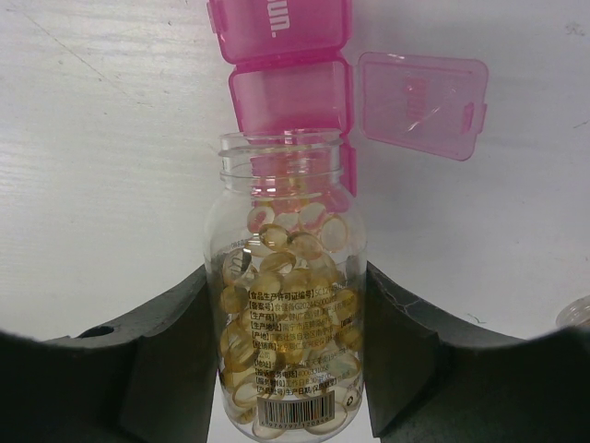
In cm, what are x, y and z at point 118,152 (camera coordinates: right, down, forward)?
(-7.7, -3.0, 15.5)

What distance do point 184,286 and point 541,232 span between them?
0.578ft

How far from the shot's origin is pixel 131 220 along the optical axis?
0.583ft

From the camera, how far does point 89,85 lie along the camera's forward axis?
0.14 metres

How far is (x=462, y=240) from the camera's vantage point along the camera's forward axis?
18.6 centimetres

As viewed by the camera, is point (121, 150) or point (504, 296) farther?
point (504, 296)

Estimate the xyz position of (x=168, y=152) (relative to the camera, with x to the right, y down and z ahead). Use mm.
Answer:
(-55, -30, 156)

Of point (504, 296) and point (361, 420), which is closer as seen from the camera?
point (504, 296)

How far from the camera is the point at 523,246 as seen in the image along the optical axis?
0.19 m

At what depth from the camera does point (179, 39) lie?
5.05 inches

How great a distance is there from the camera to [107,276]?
0.663ft

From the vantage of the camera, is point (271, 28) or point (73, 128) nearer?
point (271, 28)

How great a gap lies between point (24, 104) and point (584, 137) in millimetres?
231

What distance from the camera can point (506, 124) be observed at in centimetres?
14.7

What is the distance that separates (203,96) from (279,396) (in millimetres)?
111

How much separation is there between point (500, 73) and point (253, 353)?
0.440ft

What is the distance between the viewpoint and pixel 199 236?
0.605 feet
